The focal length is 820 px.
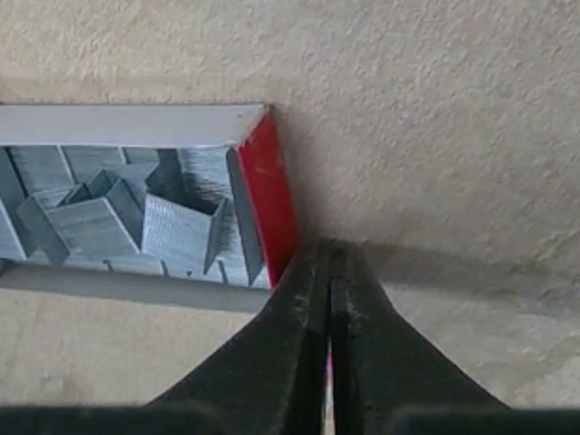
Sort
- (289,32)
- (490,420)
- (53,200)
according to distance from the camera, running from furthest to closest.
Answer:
(53,200), (289,32), (490,420)

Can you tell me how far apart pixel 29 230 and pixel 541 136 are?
9.4cm

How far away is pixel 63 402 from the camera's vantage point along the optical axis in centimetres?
21.8

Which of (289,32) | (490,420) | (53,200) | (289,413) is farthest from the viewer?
(53,200)

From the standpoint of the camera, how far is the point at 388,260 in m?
0.149

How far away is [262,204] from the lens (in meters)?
0.138

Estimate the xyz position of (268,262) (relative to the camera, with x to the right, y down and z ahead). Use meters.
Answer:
(-0.004, 0.008, 0.144)

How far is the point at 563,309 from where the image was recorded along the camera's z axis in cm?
14.2

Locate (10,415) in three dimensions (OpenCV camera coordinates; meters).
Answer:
(-0.012, 0.008, 0.036)

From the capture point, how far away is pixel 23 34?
145mm

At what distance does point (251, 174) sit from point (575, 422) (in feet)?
0.335

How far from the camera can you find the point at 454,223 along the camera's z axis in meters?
0.139

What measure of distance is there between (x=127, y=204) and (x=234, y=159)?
2.7 cm

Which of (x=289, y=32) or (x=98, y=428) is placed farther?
(x=289, y=32)

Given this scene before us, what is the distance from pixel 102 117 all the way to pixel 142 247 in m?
0.024

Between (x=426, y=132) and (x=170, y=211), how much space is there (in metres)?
0.046

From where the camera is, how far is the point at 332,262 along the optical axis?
133 millimetres

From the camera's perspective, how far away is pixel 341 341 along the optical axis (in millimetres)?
101

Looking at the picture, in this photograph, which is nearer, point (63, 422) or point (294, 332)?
point (63, 422)

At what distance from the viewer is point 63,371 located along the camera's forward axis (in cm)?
20.7

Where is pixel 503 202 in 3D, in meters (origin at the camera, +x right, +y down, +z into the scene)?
(0.035, -0.003, 0.133)

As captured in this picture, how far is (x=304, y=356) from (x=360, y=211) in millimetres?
53

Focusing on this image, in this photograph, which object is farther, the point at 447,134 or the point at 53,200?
the point at 53,200
